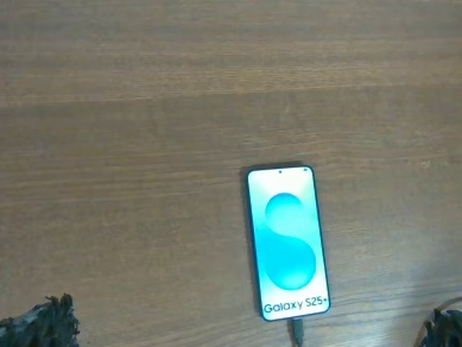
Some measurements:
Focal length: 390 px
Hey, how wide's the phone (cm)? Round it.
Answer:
7
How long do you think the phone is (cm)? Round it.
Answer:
16
